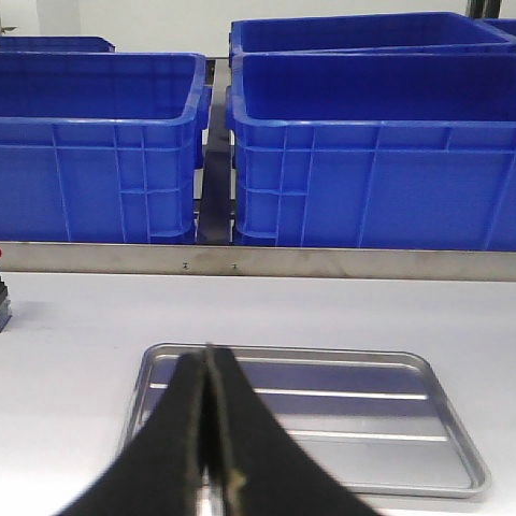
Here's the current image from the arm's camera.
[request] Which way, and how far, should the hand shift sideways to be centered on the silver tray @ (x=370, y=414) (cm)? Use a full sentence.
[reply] For the fingers to line up with the silver tray, the hand should shift 12.2 centimeters right.
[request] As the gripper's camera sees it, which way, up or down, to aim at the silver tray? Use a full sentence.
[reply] In the wrist camera image, pointing straight at the silver tray requires the gripper to move down.
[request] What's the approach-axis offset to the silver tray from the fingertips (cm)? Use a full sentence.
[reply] The fingertips would come level with the silver tray after a forward move of 21.3 centimeters.
